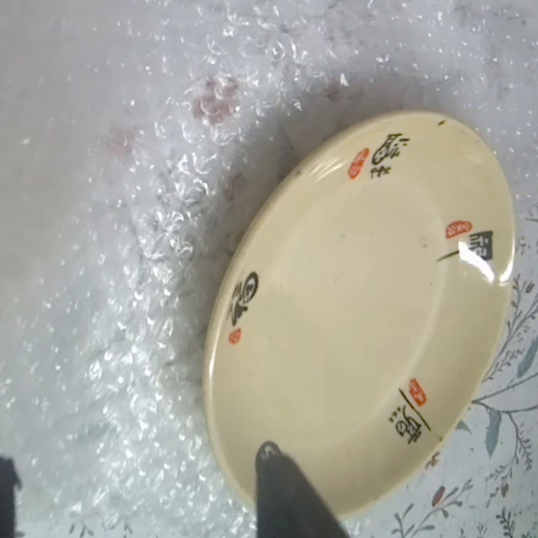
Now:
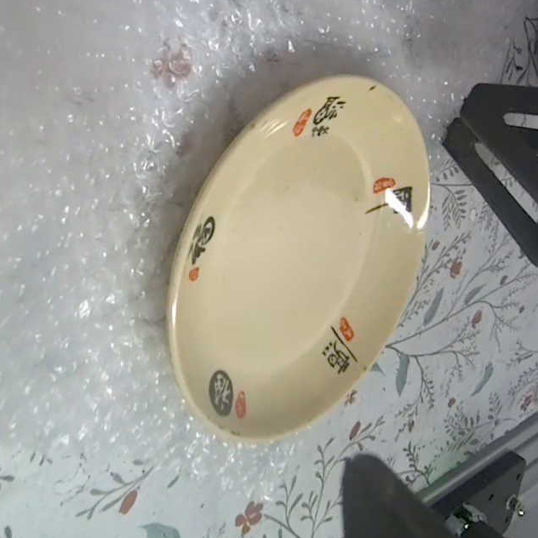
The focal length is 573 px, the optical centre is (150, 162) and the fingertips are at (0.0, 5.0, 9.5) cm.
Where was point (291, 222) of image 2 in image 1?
[349, 274]
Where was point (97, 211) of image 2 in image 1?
[130, 265]
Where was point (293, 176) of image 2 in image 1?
[349, 223]
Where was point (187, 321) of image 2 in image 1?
[227, 388]
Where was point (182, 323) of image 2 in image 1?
[221, 391]
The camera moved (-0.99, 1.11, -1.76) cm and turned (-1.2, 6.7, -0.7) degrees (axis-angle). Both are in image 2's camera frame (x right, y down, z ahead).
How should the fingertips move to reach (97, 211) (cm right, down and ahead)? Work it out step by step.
In image 1: (130, 265)
Lens distortion: small
Without the rotation = (130, 265) rotated by (1.2, -6.7, 0.7) degrees = (61, 253)
Disparity in y = 253 - 211 = 42 px
Pixels from centre = 253 - 162 = 91 px
Depth = (focal length * move down - pixels from centre * move ahead) / disparity = (573 * 1.11 - 91 * (-1.76)) / 42 = (636.03 - (-160.16)) / 42 = 796.19 / 42 = 19.0 cm
Right of the camera = (x - centre x) * depth / focal length = (97 - 150) * 19.0 / 573 = -1.8 cm
Down from the camera = (y - centre y) * depth / focal length = (211 - 162) * 19.0 / 573 = 1.6 cm
Offset = (right, down, depth) - fingertips = (-1.8, 1.6, 19.0) - (0.0, 5.0, 9.5) = (-1.8, -3.4, 9.5) cm
Would closing now pinch that exact spot? no
